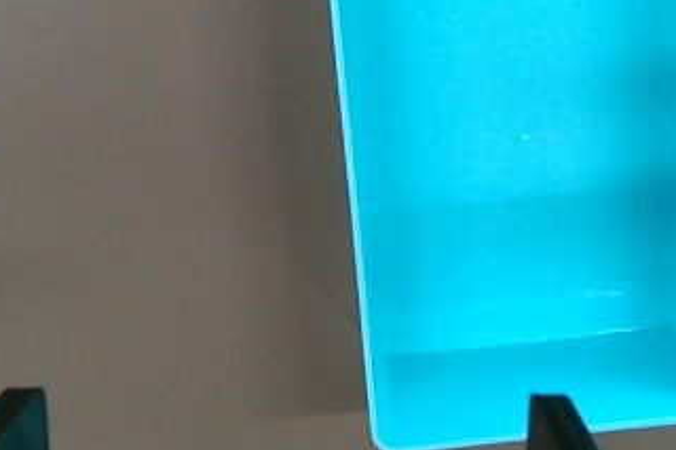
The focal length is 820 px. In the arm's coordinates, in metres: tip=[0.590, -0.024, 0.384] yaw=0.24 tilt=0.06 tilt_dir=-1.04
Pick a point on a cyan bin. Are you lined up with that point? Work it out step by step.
Cyan bin: pixel (351, 155)
Where the gripper would land: (316, 103)
Offset right in the picture ≈ 0.020 m
Offset up in the picture ≈ -0.017 m
Picture right, in the arm's axes = (cos(yaw), sin(yaw)) = (cos(0.24), sin(0.24)) = (0.971, 0.238)
Picture up, in the arm's axes = (-sin(yaw), cos(yaw)) = (-0.238, 0.971)
Move = offset right × picture right + offset up × picture up = 0.020 × (0.971, 0.238) + (-0.017) × (-0.238, 0.971) = (0.023, -0.012) m
Goal = tip + move = (0.590, -0.024) + (0.023, -0.012) = (0.613, -0.036) m
Distance to move = √(0.023² + (-0.012)²) = 0.026 m
Lined up (within 0.02 m)? 0.026 ≥ 0.02, so no
